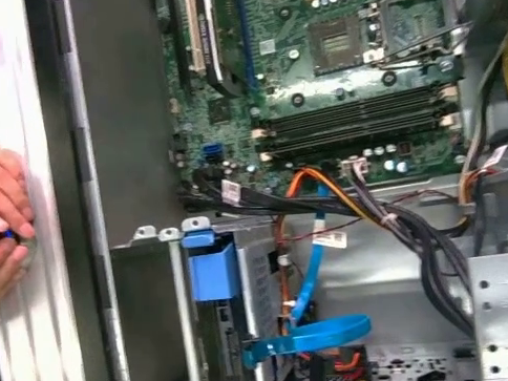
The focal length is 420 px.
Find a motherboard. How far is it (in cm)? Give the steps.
Location: (325, 72)
Edge pixels: (169, 86), (456, 86)
Span in pixels = 456 − 169 = 287 px
Actual span ≈ 24.7 cm
Depth = focal length × actual span / span in pixels = 420 × 24.7 / 287 = 36.1 cm
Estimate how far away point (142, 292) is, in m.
0.31
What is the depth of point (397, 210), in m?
0.29
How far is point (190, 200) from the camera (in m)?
0.35
